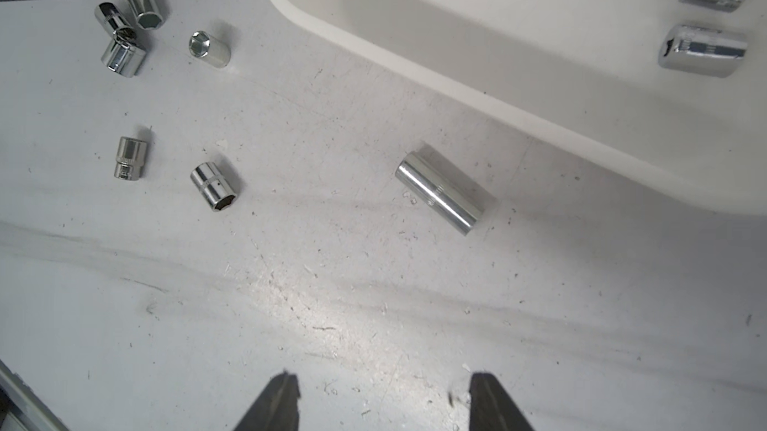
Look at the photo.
the small chrome socket at 207,179 distance along gripper axis: 14.2 centimetres
lateral move to align with the small chrome socket at 207,179: left by 11.1 centimetres
